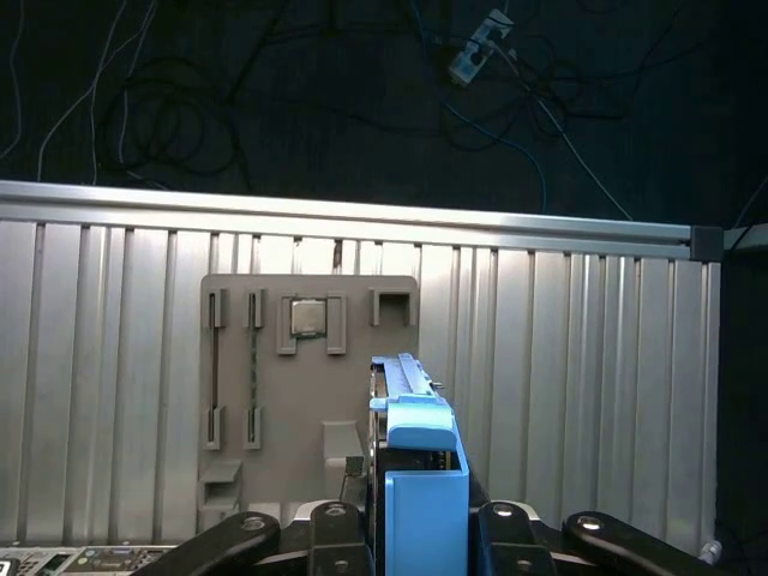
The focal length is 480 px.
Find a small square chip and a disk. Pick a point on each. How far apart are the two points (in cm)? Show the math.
Small square chip: at (309, 317), depth: about 45.1 cm
Disk: at (417, 474), depth: about 10.9 cm
Offset across the image: about 8.1 cm
Depth offset = 45.1 - 10.9 = 34.2 cm
Straight-line distance = sqrt(offset across the image^2 + depth offset^2) = sqrt(8.1^2 + 34.2^2) = 35.1 cm
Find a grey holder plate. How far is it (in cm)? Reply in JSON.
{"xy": [270, 397], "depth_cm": 45.2}
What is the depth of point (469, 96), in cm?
135.7
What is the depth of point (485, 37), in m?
1.36
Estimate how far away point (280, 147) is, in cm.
129.5
